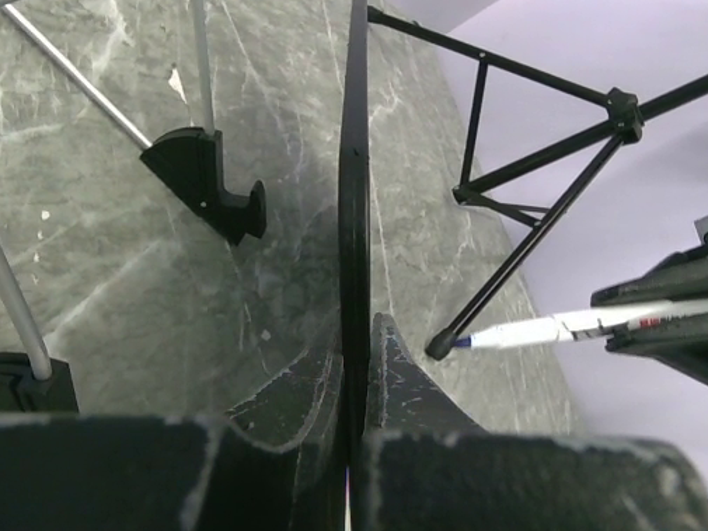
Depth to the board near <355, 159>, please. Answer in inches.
Maybe 4.1 inches.
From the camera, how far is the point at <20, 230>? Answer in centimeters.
About 22.6 centimeters from the camera.
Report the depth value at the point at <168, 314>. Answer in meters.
Estimated at 0.268 meters.
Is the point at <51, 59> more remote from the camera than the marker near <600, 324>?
yes
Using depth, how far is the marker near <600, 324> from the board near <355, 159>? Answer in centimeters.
Best guess: 11.4 centimeters.
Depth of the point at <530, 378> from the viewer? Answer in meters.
The camera is 0.660 meters from the point at <530, 378>.
